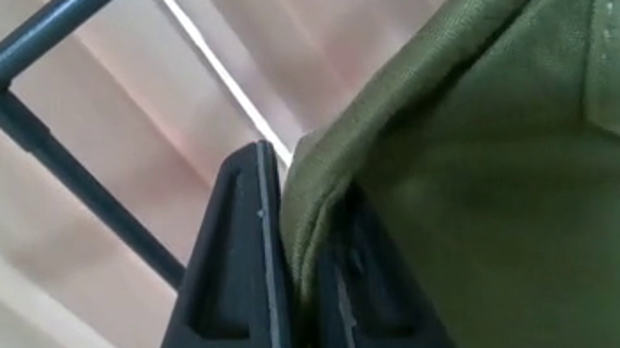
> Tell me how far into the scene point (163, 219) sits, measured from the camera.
~28.7 inches.
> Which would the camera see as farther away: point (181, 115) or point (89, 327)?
Point (89, 327).
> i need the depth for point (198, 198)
~29.0 inches.
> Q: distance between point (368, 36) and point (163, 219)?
~13.4 inches.
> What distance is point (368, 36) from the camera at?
~25.5 inches.
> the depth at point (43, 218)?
~27.1 inches.
